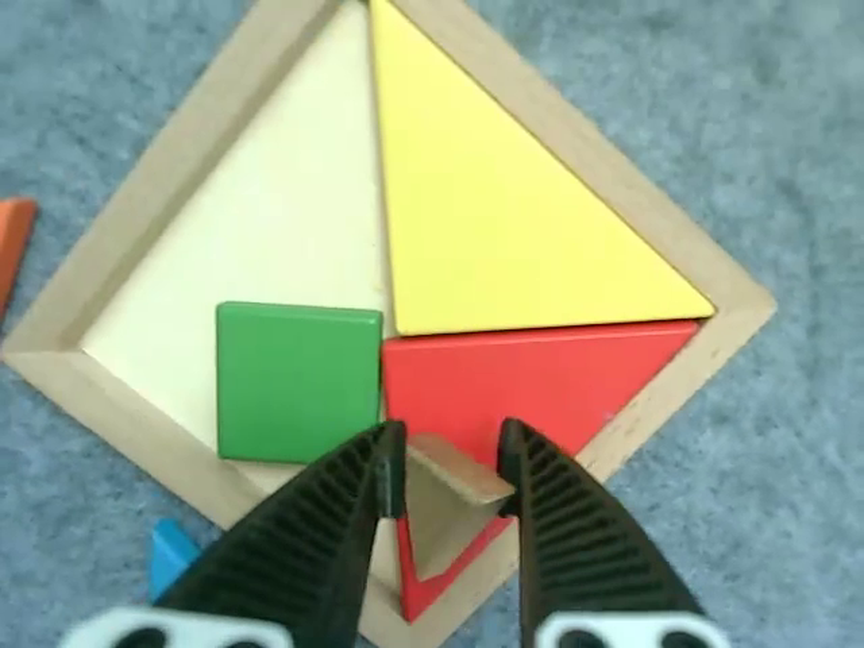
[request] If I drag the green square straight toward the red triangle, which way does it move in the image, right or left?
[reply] right
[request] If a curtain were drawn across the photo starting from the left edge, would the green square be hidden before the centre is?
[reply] yes
